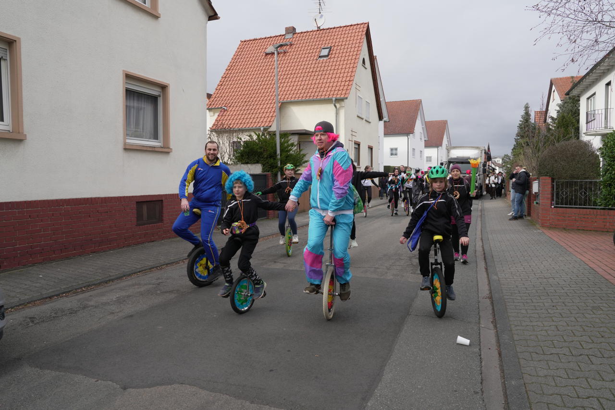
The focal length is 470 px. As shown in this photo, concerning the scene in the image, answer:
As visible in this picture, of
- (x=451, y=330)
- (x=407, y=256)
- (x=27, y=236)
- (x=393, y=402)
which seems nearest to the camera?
(x=393, y=402)

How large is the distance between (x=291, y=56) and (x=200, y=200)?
21.9 m

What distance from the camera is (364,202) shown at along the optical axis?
53.0 feet

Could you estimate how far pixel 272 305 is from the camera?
5.68 metres

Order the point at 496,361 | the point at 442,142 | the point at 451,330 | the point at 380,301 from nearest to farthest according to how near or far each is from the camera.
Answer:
the point at 496,361 → the point at 451,330 → the point at 380,301 → the point at 442,142

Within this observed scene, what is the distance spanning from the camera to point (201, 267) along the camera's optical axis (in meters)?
6.64

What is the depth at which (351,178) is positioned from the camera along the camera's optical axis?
492cm

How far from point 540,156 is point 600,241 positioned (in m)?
4.75

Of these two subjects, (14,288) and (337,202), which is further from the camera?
(14,288)

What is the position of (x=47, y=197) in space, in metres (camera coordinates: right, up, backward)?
(-4.50, 0.13, -8.16)

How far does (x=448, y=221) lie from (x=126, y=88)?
7912 millimetres

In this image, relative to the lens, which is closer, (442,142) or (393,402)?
(393,402)

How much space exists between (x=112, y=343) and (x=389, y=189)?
14.2m

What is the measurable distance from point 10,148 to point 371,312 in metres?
6.23

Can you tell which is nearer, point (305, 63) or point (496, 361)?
point (496, 361)

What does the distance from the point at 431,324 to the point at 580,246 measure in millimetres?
6442

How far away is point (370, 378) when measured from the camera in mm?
3680

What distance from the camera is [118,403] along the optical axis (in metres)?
3.27

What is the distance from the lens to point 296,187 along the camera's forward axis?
5309mm

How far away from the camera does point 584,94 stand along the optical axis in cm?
2648

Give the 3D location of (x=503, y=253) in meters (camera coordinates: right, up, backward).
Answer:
(3.88, -0.96, -9.31)

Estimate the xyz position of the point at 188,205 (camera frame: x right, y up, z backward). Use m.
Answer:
(-1.65, 0.00, -6.54)

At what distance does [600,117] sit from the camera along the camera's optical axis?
23359 millimetres
